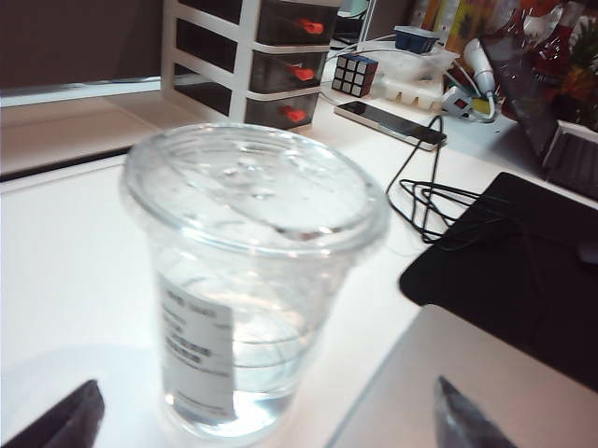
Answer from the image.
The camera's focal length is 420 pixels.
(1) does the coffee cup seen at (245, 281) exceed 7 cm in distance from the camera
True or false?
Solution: True.
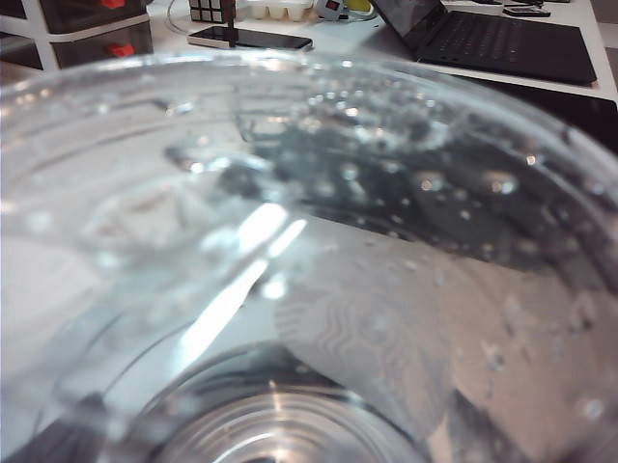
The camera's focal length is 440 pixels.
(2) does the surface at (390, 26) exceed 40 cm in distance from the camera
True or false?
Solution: True.
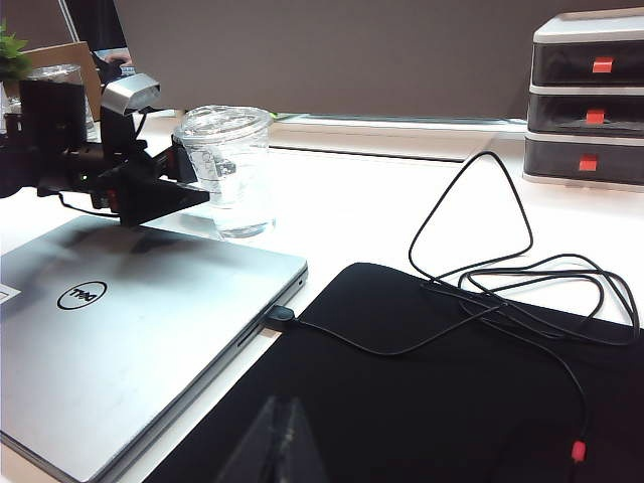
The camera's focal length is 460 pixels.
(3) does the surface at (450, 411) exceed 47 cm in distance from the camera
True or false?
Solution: False.
